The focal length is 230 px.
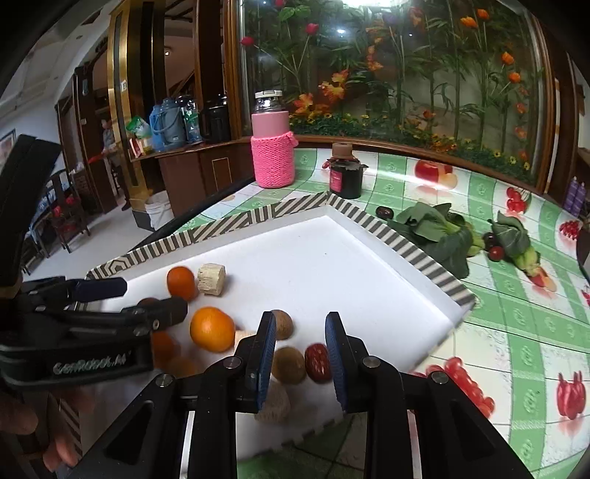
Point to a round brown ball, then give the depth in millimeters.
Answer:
[283, 324], 162 millimeters

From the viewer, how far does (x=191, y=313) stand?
0.187 m

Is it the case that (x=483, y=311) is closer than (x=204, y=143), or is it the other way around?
(x=483, y=311)

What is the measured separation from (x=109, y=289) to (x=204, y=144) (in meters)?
1.330

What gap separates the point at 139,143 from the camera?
1272 millimetres

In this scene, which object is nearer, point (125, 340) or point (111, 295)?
point (125, 340)

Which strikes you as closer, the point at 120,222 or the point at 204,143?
the point at 204,143

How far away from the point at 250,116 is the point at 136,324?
1402 millimetres

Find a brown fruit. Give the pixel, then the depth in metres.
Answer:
(290, 365), 0.131 metres

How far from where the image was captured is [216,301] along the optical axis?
19.8 centimetres

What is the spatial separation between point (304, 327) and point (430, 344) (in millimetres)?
105

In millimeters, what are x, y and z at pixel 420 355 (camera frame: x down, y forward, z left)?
(72, 146, -96)

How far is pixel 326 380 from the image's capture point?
13.3cm

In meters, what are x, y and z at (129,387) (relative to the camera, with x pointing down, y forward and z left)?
(0.100, 0.124, 0.133)

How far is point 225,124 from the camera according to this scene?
1.111 m

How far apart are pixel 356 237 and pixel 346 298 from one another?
3.48 inches

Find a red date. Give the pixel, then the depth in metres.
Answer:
[318,362], 0.135 metres

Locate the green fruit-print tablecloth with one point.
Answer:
[516, 313]

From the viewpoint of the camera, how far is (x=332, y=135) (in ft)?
3.400

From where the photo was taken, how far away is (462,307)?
146 millimetres

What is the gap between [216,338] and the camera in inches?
5.64
